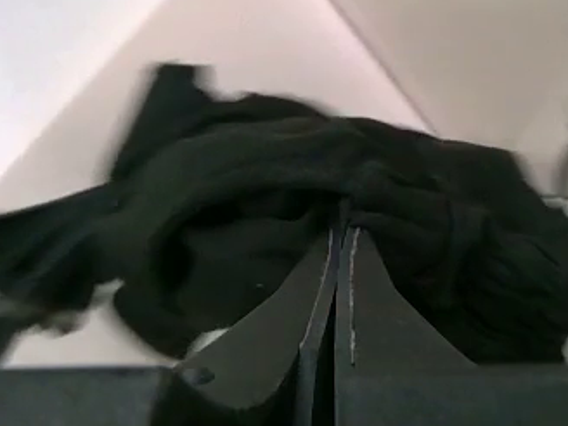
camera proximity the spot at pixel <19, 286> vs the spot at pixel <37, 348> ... The spot at pixel <19, 286>.
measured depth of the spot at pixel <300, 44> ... 92.6 centimetres.
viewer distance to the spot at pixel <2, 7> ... 78.4 centimetres.
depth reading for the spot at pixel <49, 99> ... 82.1 centimetres.
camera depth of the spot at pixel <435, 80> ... 93.9 centimetres.
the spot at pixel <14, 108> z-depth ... 80.5 centimetres.
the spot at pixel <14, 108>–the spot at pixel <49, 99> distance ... 3.8 centimetres.
